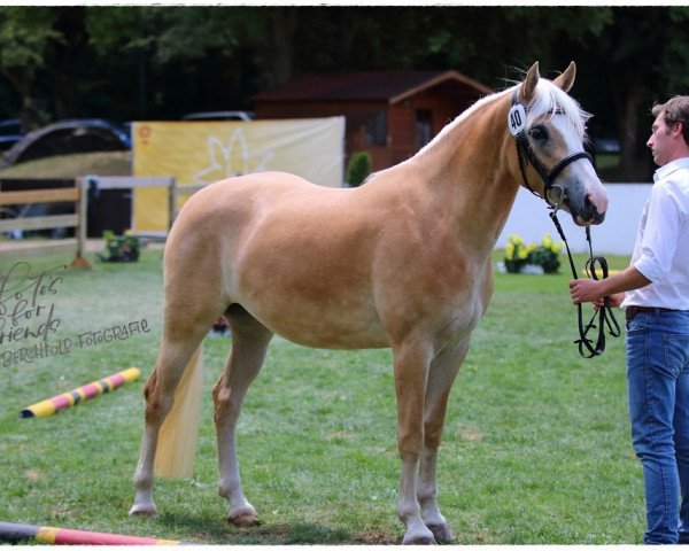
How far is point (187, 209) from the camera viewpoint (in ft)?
18.0

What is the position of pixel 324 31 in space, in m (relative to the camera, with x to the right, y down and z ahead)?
(-0.66, -8.04, 31.92)

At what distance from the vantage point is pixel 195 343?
17.8ft

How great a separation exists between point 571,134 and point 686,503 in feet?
6.05

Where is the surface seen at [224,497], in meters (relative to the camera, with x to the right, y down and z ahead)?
(-0.66, 1.23, 5.36)

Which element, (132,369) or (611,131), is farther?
(611,131)

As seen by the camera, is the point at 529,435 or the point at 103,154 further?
the point at 103,154

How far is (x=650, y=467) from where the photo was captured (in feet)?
13.9

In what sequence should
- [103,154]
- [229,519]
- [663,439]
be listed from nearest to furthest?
1. [663,439]
2. [229,519]
3. [103,154]

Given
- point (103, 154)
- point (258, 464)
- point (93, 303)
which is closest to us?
point (258, 464)

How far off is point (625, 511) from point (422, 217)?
2047 mm

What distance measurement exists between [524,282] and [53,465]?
10.2m

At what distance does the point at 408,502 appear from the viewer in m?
4.60

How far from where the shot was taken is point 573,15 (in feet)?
86.4

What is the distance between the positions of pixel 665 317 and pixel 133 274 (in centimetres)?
1252

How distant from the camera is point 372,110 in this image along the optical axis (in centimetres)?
2541

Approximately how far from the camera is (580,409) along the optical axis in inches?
305

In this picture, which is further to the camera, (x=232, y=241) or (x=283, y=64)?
(x=283, y=64)

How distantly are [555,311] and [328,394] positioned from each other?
5.02m

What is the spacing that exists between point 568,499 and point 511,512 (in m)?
0.45

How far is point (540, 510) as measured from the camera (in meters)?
5.28

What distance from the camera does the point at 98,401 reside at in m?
8.09

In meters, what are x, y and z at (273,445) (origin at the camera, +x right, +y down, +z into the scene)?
(-0.50, 1.20, 6.81)
